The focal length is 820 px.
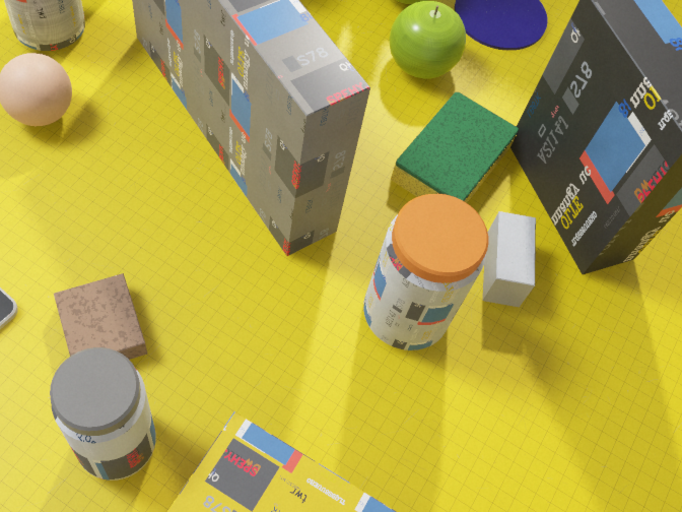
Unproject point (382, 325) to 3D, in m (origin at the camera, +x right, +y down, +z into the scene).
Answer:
(0.034, 0.058, 0.683)

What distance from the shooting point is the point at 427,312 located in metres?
0.64

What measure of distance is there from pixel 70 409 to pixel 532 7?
67.6 centimetres

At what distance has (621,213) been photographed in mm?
687

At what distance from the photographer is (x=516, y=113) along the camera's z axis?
852mm

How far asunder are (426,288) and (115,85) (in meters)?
0.40

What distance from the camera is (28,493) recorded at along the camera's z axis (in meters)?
0.61

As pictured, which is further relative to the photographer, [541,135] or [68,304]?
[541,135]

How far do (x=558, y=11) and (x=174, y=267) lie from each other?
53.0cm

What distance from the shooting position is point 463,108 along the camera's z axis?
2.645 feet

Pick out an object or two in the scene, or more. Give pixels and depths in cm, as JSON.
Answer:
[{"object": "box", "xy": [100, 317], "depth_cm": 66.0}, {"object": "sponge", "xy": [455, 150], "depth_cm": 77.9}, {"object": "jar", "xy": [104, 412], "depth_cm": 52.0}]

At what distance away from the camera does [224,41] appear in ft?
2.07

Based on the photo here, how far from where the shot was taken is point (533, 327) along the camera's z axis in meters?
0.73

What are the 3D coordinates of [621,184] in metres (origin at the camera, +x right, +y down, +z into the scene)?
(0.228, -0.058, 0.677)

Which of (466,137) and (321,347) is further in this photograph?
(466,137)

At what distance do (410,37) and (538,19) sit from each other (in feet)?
0.63

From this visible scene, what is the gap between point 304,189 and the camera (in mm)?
650

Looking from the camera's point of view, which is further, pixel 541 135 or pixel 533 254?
pixel 541 135
